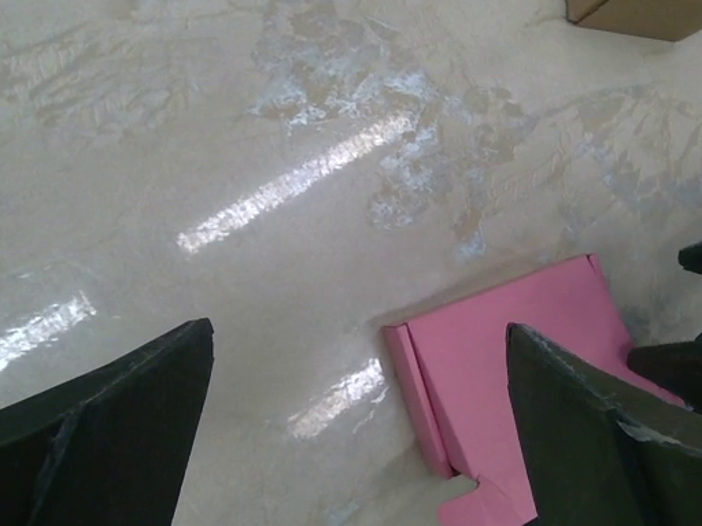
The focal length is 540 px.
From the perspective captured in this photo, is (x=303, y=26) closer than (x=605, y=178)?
Yes

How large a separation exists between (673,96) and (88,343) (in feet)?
1.301

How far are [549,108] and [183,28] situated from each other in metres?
0.222

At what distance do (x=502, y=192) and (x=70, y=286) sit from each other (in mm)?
235

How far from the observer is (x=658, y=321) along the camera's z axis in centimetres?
33.7

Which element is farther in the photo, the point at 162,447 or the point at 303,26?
the point at 303,26

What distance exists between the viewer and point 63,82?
0.261 m

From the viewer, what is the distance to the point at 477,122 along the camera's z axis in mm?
316

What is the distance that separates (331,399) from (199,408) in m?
0.145

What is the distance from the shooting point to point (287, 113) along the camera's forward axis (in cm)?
28.7

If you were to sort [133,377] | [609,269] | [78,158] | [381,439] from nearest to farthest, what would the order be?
[133,377] < [78,158] < [381,439] < [609,269]

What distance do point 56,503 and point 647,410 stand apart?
91 millimetres

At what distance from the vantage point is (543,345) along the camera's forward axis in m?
0.117

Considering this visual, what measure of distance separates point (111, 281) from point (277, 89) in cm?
12.9

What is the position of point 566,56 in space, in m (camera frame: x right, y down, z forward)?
(0.142, -0.136, 0.338)

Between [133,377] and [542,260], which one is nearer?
[133,377]

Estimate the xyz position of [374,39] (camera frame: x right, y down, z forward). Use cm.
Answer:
(1.4, -13.0, 30.4)

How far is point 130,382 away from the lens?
102 millimetres

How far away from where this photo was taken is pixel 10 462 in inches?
2.77

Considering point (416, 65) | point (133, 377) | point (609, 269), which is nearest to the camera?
point (133, 377)

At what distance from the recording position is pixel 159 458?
11.5 cm

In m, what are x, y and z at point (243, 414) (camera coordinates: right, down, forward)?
(-0.052, 0.074, 0.269)

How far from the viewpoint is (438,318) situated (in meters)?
0.268
